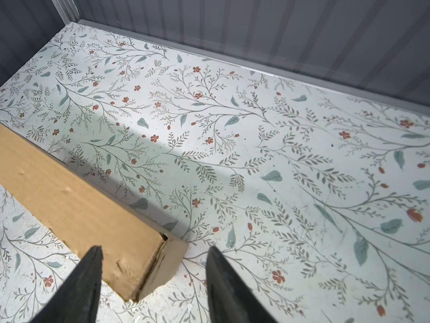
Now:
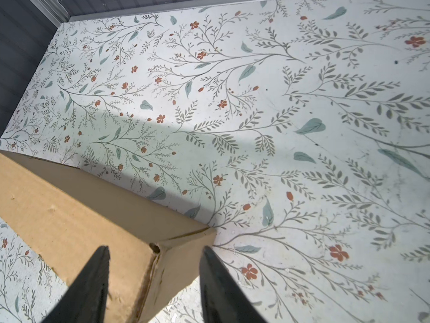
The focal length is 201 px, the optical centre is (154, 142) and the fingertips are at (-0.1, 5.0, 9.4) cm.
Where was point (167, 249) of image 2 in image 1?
[171, 239]
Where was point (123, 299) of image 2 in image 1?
[133, 272]
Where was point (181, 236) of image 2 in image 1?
[174, 236]
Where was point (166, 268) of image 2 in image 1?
[165, 256]
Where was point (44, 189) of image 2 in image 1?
[59, 171]
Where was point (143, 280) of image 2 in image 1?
[152, 259]
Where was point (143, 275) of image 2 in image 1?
[152, 255]
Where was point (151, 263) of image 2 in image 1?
[159, 247]
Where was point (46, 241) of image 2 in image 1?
[58, 218]
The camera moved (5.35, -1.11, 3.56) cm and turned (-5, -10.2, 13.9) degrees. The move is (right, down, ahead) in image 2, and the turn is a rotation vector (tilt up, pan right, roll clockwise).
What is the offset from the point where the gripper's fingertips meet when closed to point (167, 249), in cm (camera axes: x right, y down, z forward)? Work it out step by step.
Same point in image 1: (171, 239)
Lens distortion: small
Corrected for the turn = (171, 239) rotated by (5, 10.2, -13.9) degrees = (228, 211)
Parallax in x = 228 - 167 = 61 px
Pixels from centre = 228 - 154 = 74 px
Depth = (focal length * move right - pixels from centre * move ahead) / parallax = (201 * 5.35 - 74 * 3.56) / 61 = (1075.35 - 263.44) / 61 = 811.91 / 61 = 13.3 cm
Right of the camera ≈ 0.9 cm
Down from the camera ≈ 6.7 cm
From the fingertips = (right, down, depth) - fingertips = (0.9, 6.7, 13.3) - (-0.1, 5.0, 9.4) = (1.0, 1.7, 3.9) cm
Would closing now pinch that exact spot? no
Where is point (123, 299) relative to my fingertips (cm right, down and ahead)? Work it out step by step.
Same point in image 1: (133, 272)
Lens distortion: small
Corrected for the turn = (133, 272) rotated by (5, 10.2, -13.9) degrees = (197, 247)
Parallax in x = 197 - 123 = 74 px
Pixels from centre = 197 - 154 = 43 px
Depth = (focal length * move right - pixels from centre * move ahead) / parallax = (201 * 5.35 - 43 * 3.56) / 74 = (1075.35 - 153.08) / 74 = 922.27 / 74 = 12.5 cm
Right of the camera ≈ -1.9 cm
Down from the camera ≈ 9.2 cm
From the fingertips = (right, down, depth) - fingertips = (-1.9, 9.2, 12.5) - (-0.1, 5.0, 9.4) = (-1.8, 4.2, 3.1) cm
Would closing now pinch that exact spot? no
